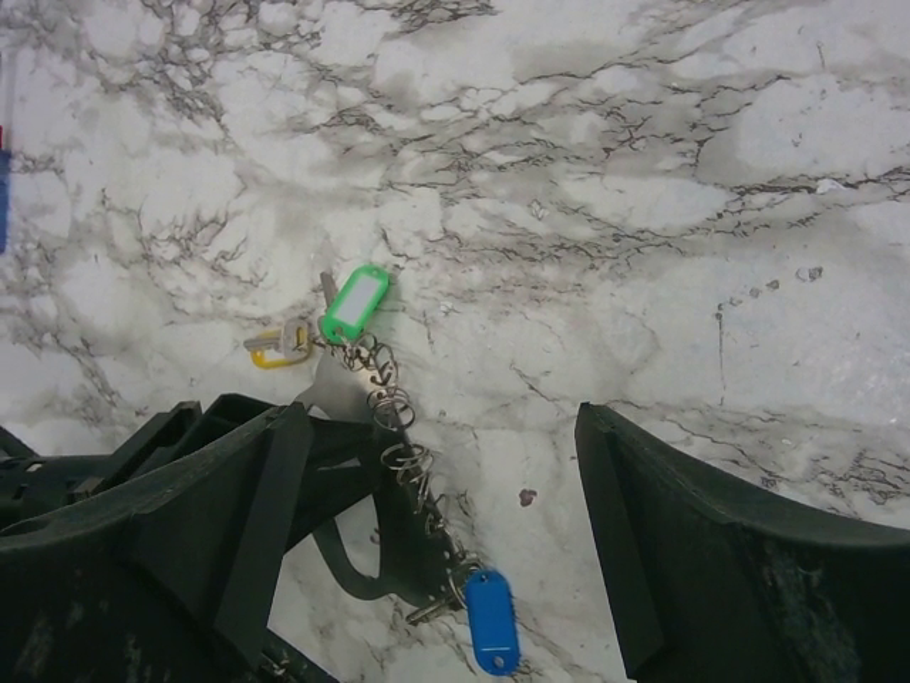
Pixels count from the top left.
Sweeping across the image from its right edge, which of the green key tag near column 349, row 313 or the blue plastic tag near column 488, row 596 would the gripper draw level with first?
the blue plastic tag
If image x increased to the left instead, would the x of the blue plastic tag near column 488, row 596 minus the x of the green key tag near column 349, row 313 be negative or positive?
negative
